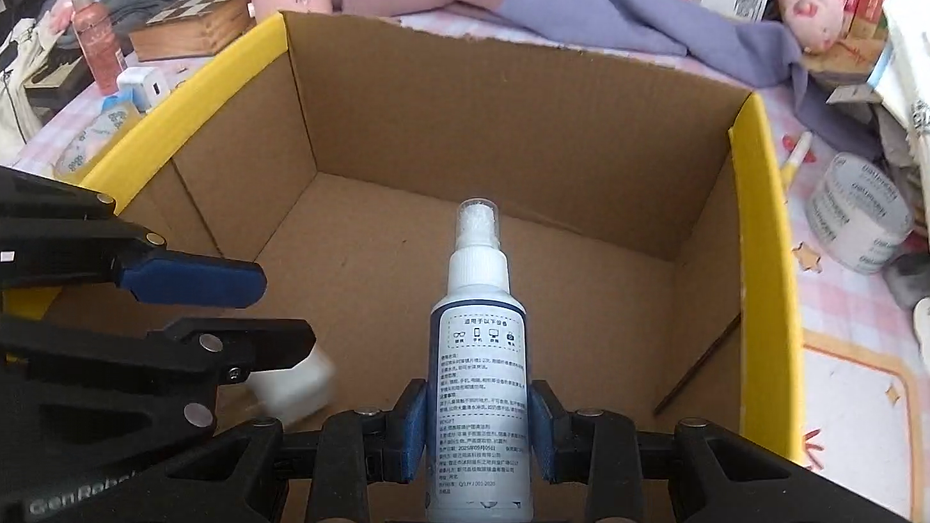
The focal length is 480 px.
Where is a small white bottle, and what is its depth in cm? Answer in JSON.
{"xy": [478, 445], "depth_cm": 11.6}
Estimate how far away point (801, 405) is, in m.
0.09
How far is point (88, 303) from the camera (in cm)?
13.9
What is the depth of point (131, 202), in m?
0.15
